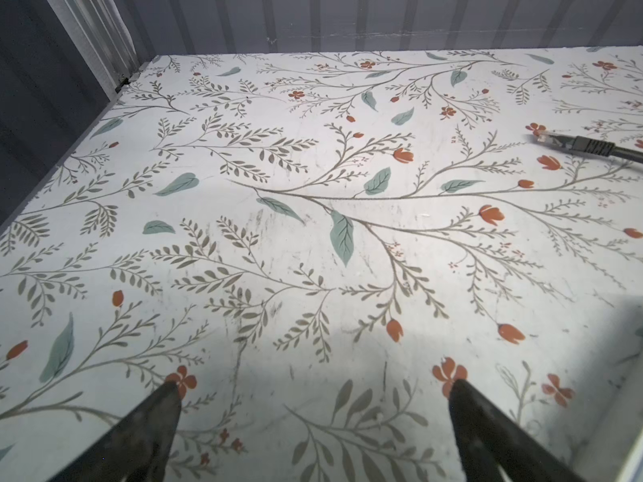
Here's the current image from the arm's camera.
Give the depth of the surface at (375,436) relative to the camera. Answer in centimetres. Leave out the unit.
11.5
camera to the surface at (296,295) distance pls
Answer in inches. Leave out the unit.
6.0
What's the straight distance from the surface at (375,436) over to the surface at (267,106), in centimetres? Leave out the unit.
25.7
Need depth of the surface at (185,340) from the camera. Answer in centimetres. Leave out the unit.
13.9
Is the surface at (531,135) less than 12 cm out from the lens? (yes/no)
no
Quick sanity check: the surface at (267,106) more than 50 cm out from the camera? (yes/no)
no
